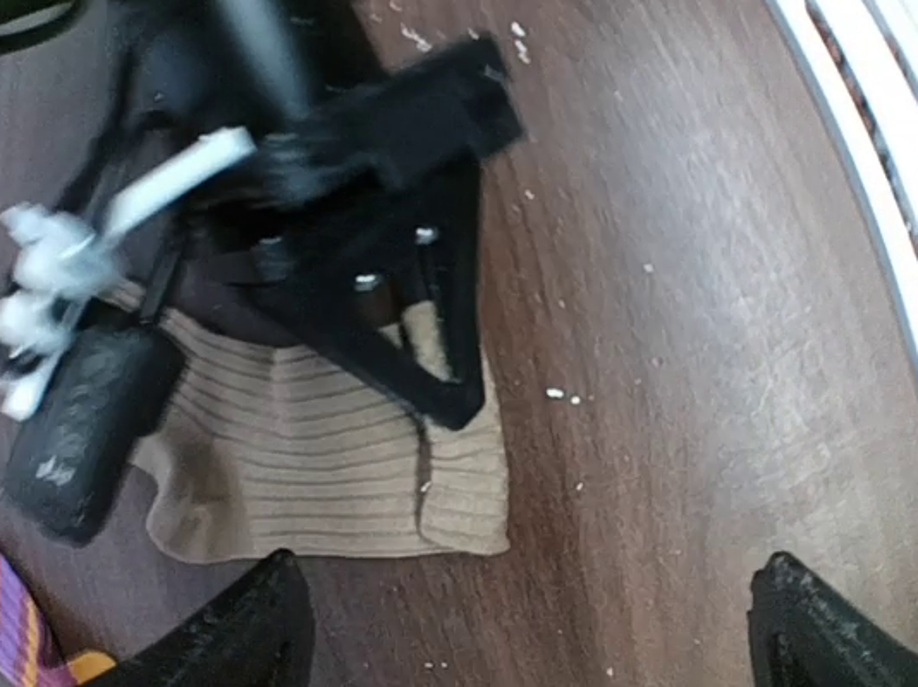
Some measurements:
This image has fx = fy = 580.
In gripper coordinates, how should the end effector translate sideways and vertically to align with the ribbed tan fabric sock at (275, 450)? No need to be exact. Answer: 9 centimeters left / 5 centimeters down.
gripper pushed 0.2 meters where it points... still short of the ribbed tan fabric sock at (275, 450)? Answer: No.
